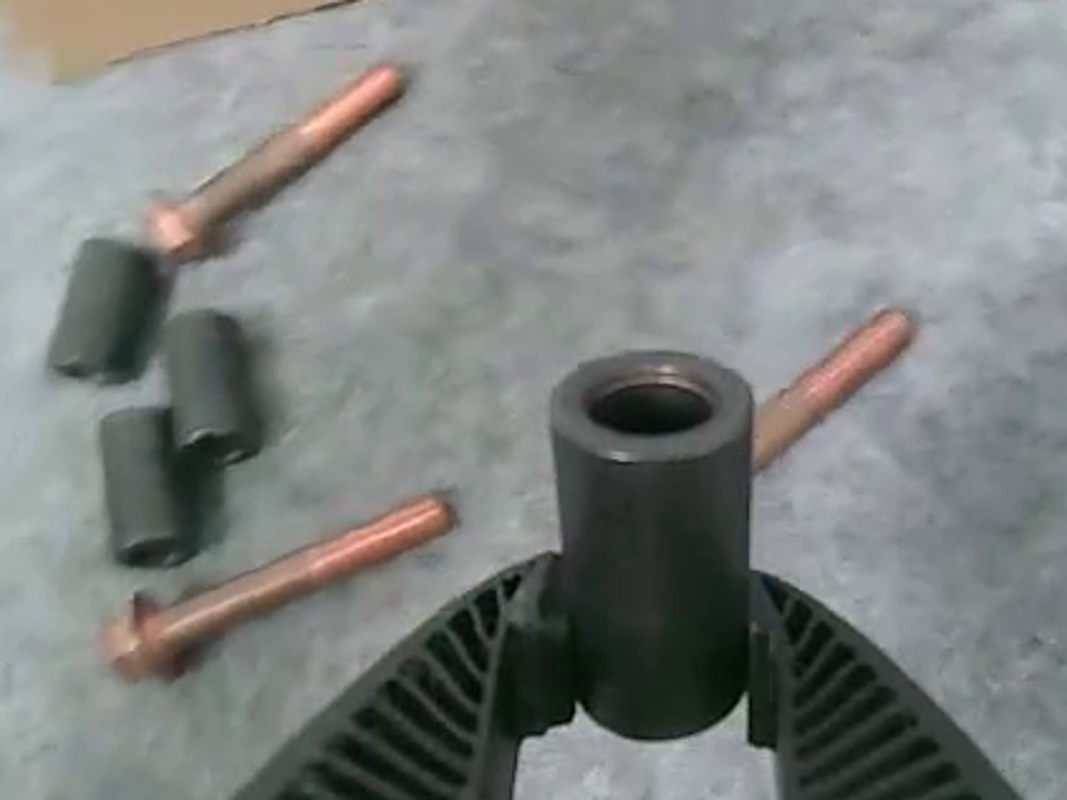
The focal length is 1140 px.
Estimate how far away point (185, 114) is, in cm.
30.7
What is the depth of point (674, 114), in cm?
28.0
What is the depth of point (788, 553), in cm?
23.4
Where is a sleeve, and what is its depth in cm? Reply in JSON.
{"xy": [652, 498], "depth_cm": 10.7}
